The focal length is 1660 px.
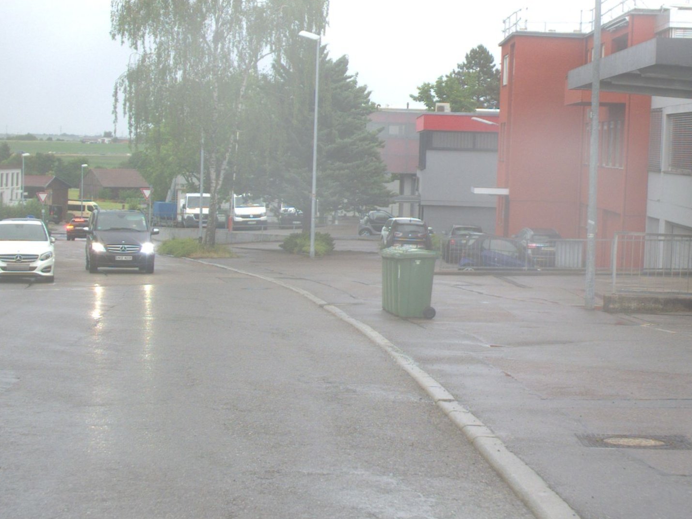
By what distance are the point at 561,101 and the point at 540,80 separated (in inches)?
49.2

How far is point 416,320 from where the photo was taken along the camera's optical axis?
25.8 metres

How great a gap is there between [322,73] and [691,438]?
55222 mm

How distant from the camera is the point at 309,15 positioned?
2487 inches

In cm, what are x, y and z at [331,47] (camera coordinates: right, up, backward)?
(-54, 815, -6447)

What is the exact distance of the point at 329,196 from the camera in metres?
62.5

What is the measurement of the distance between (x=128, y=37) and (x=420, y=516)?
58.0 m

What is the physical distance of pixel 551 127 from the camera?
70157mm

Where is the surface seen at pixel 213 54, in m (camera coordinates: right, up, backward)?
(-5.29, 8.13, -66.34)

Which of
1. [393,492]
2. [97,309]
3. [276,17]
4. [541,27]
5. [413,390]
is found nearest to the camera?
[393,492]

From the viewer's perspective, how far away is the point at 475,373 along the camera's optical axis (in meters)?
16.7

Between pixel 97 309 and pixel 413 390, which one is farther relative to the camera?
pixel 97 309

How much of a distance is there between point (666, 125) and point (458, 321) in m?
33.2

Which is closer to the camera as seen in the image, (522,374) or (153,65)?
(522,374)

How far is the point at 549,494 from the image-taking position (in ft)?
30.5

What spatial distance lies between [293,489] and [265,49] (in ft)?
188

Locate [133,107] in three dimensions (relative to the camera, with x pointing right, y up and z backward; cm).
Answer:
(-853, 606, -6678)

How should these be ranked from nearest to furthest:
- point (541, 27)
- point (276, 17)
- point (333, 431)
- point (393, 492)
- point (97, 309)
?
1. point (393, 492)
2. point (333, 431)
3. point (97, 309)
4. point (276, 17)
5. point (541, 27)

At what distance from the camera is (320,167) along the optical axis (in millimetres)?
66359

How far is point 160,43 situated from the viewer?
214ft

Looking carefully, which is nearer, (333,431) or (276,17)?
(333,431)

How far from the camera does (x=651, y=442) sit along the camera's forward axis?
38.6 ft

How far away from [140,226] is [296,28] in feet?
54.3
